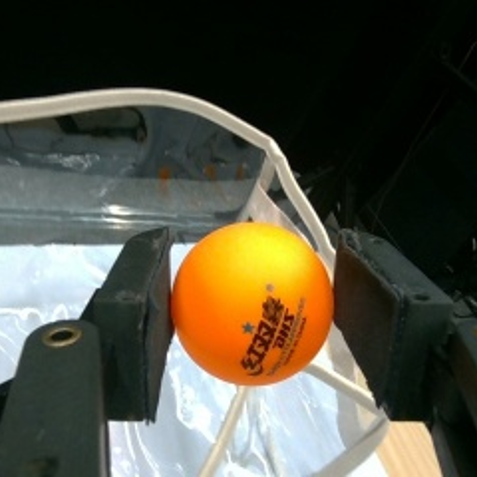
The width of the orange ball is thirty-two millimetres.
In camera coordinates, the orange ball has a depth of seventy-six millimetres.
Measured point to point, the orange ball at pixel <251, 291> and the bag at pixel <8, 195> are three hundred millimetres apart.
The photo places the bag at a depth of three hundred twenty-four millimetres.
